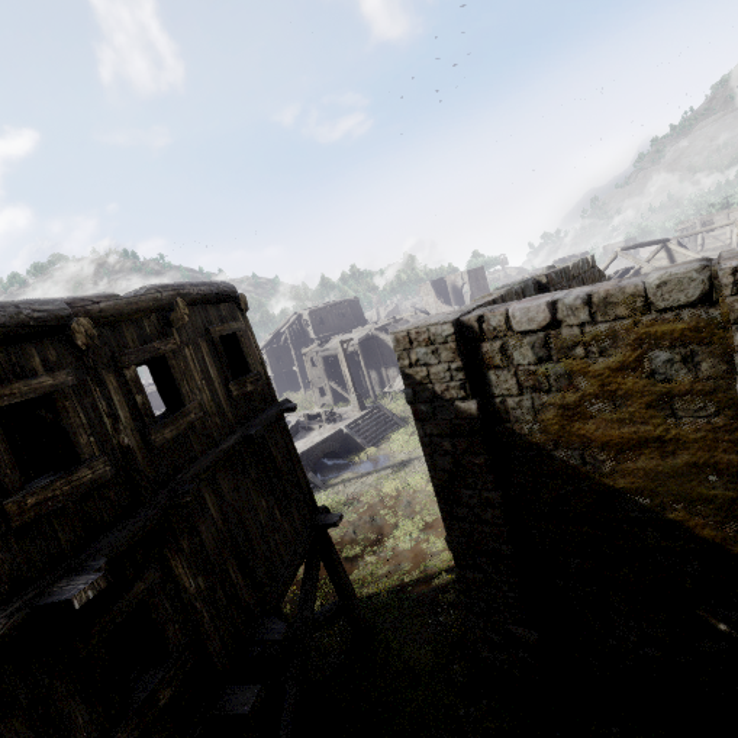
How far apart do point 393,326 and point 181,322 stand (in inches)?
1289

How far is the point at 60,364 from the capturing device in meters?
5.58

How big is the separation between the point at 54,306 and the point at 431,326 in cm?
540

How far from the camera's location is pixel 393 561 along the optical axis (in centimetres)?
1625

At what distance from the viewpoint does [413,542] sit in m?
17.1

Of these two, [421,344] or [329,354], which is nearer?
[421,344]

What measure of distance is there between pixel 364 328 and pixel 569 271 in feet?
97.3

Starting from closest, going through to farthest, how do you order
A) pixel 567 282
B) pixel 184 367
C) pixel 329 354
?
pixel 184 367 < pixel 567 282 < pixel 329 354

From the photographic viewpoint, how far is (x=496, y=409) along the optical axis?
308 inches

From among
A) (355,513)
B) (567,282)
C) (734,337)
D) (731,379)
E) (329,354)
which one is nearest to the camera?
(734,337)

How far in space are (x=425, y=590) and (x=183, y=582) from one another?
30.0ft

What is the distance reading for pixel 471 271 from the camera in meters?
55.8

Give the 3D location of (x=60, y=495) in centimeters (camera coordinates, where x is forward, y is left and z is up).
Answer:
(503, 342, -139)

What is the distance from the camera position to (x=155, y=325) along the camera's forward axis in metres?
7.35

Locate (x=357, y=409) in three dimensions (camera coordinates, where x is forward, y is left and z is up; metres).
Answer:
(29.94, 0.80, -2.60)

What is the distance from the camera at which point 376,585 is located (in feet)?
48.6

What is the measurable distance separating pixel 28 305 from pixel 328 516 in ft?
24.5

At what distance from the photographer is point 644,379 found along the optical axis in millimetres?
6340

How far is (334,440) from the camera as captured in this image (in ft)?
87.7

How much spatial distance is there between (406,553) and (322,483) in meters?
7.94

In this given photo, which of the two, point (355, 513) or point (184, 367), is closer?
point (184, 367)

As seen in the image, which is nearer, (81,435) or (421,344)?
(81,435)

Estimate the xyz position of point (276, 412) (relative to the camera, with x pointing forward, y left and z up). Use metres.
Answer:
(10.15, 2.05, -0.95)
